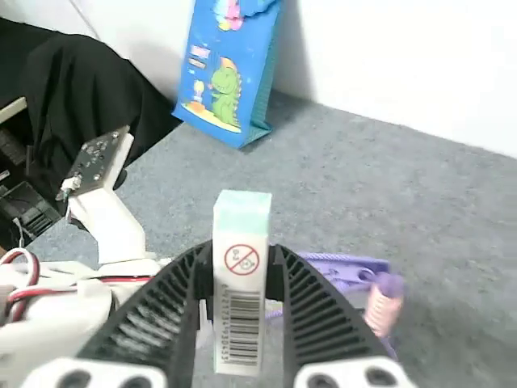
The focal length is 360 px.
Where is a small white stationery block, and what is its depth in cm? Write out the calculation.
Location: (240, 283)
Edge pixels: (213, 281), (265, 284)
Span in the image = sqrt((265 - 213)^2 + (284 - 281)^2) = 52 px
Real span: about 1.8 cm
Depth = focal length * real span / span in the image = 360 * 1.8 / 52 = 12.5 cm
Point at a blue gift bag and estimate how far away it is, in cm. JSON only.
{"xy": [230, 73], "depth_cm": 61.9}
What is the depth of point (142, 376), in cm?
7.4
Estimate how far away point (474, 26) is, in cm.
39.0
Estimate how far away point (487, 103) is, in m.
0.434
